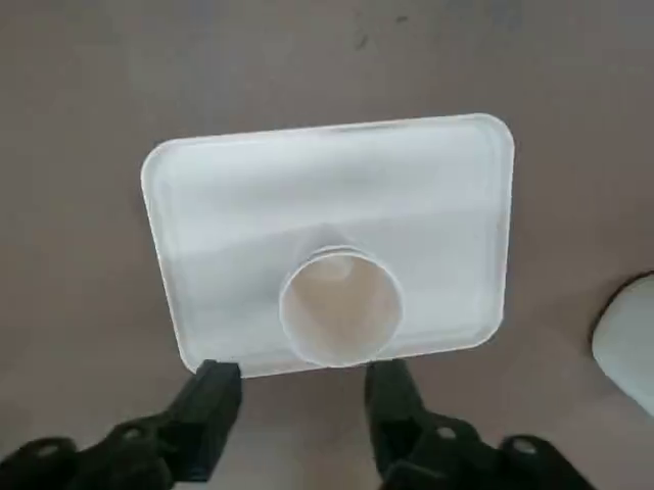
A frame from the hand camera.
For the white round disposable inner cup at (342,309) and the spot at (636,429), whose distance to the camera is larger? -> The spot at (636,429)
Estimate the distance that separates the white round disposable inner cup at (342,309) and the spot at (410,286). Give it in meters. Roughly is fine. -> 0.07m
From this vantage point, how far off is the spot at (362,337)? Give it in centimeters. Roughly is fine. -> 30cm
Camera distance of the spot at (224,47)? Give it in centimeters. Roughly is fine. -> 29cm
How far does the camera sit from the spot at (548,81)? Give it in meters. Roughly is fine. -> 0.33m
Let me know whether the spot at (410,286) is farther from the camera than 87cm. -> No
